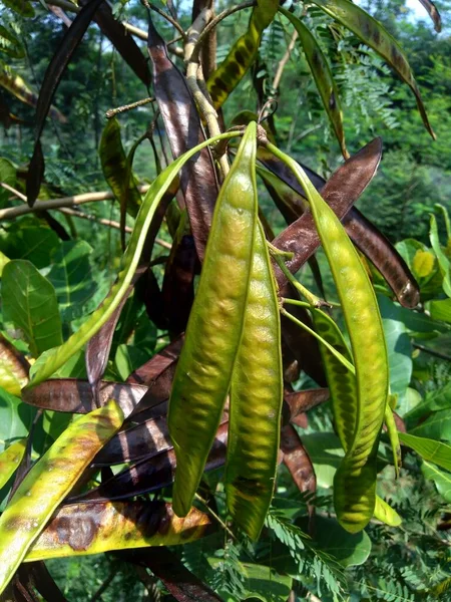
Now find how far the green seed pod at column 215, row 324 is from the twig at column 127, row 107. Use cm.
13.6
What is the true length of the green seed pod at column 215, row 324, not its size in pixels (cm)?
13.3
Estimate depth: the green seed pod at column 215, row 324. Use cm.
32.7
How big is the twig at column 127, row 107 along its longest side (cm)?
2.3
